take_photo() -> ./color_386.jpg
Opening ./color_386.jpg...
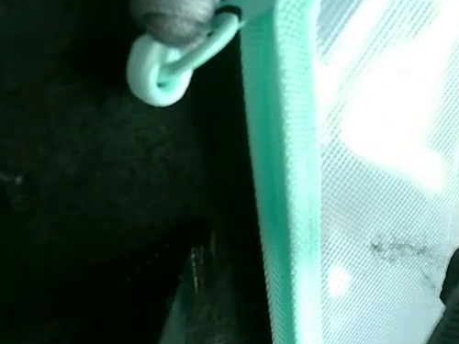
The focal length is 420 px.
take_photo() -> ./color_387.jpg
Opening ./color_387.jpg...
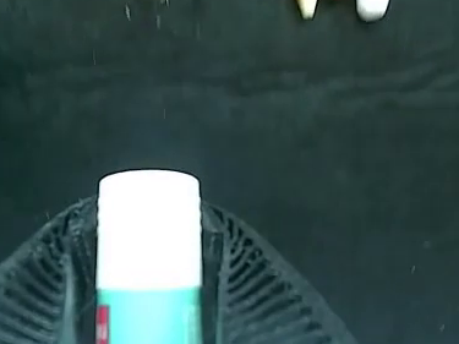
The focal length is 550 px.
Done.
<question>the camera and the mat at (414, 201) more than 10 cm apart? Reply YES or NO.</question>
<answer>YES.</answer>
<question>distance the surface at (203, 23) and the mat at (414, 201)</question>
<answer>About 11.4 cm.</answer>
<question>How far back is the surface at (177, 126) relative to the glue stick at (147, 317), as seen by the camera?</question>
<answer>About 12.7 cm.</answer>
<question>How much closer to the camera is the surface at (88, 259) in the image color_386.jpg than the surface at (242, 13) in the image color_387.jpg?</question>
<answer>12.4 cm.</answer>
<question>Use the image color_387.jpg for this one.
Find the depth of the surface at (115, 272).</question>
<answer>About 10.9 cm.</answer>
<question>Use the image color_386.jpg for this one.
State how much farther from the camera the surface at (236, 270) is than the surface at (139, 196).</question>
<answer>About 3.5 cm.</answer>
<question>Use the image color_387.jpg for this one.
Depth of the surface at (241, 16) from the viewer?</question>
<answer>About 23.4 cm.</answer>
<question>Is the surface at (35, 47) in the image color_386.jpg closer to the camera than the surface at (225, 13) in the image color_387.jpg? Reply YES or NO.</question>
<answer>YES.</answer>
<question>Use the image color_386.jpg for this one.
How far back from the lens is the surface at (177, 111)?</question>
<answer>About 11.7 cm.</answer>
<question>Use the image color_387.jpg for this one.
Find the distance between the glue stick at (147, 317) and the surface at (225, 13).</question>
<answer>About 16.0 cm.</answer>
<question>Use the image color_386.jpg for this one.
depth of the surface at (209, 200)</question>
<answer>About 13.4 cm.</answer>
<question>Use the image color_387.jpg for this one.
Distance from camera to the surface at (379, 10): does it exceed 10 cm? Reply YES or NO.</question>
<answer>YES.</answer>
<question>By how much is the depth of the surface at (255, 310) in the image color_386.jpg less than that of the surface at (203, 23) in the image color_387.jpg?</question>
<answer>6.8 cm.</answer>
